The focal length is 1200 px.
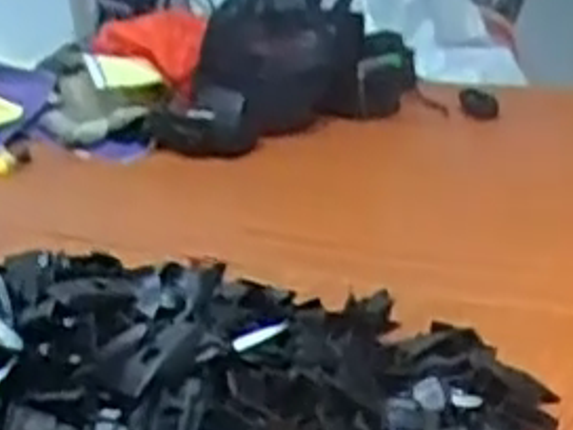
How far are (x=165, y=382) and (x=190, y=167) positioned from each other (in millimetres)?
566

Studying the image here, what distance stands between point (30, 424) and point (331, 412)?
0.119m

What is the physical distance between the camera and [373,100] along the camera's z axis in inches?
46.76

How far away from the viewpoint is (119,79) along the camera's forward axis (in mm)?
1183

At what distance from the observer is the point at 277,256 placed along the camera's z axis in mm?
830

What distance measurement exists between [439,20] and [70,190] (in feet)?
2.429

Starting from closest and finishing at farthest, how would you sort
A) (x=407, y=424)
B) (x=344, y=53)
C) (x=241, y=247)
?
(x=407, y=424) < (x=241, y=247) < (x=344, y=53)

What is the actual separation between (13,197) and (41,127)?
0.138 meters

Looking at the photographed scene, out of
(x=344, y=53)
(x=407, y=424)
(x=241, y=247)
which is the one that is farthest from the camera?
(x=344, y=53)

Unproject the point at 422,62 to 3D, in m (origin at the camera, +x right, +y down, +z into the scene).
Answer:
(0.193, -0.217, 1.701)

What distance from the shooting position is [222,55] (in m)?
1.171

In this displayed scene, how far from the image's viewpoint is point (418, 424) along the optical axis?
0.494 metres

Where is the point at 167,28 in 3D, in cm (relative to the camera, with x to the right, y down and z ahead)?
(-11.5, -18.1, 117.2)

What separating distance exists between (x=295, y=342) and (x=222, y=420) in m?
0.087

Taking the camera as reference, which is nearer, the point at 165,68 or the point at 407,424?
the point at 407,424

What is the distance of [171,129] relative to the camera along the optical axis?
1.068 m

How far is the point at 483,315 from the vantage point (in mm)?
734

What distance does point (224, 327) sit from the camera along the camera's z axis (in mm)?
546

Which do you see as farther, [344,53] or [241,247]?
[344,53]

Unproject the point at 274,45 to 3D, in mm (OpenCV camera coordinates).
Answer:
(-11, -162, 1149)

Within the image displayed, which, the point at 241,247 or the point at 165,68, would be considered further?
the point at 165,68

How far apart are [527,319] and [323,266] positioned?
16.2 centimetres

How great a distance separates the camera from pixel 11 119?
1.141m
